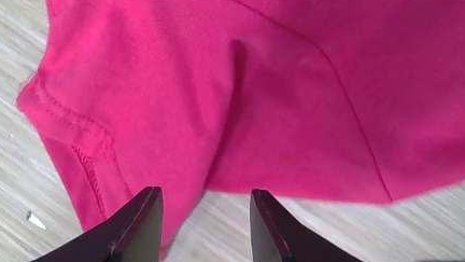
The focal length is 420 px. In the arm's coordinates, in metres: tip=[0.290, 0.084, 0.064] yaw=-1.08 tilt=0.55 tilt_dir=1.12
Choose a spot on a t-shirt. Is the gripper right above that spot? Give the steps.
T-shirt: pixel (333, 44)
Spot straight below the gripper: (245, 141)
Gap right in the picture ~ 0.034 m
Gap up in the picture ~ 0.048 m
Picture right, in the arm's axes = (cos(yaw), sin(yaw)) = (cos(-1.08), sin(-1.08)) = (0.471, -0.882)
Picture up, in the arm's axes = (-sin(yaw), cos(yaw)) = (0.882, 0.471)
Move = gap right * picture right + gap up * picture up = 0.034 * (0.471, -0.882) + 0.048 * (0.882, 0.471) = (0.058, -0.007) m
Goal = tip + move = (0.290, 0.084) + (0.058, -0.007) = (0.348, 0.077) m
Length of the move = sqrt(0.058**2 + (-0.007)**2) = 0.058 m
Lined up (within 0.02 m)? 0.058 >= 0.02, so no
